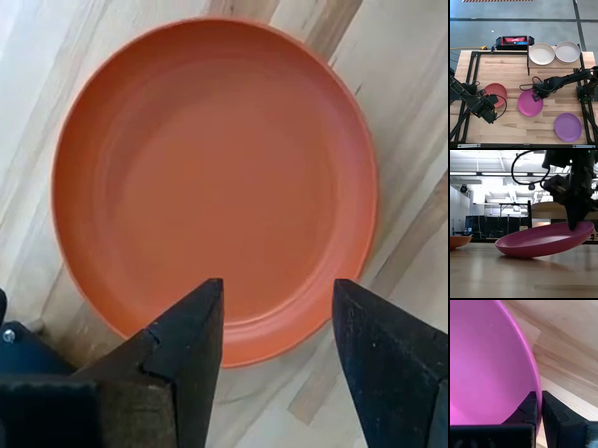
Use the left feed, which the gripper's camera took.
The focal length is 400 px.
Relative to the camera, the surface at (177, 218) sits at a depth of 264 mm.
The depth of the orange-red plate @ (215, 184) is 255 mm.
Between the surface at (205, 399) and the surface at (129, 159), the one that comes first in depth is the surface at (205, 399).
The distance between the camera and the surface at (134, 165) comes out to 270 mm.
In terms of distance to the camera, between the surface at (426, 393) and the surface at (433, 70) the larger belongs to the surface at (433, 70).
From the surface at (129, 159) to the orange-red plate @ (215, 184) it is 62 mm.
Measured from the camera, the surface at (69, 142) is 260 mm away.
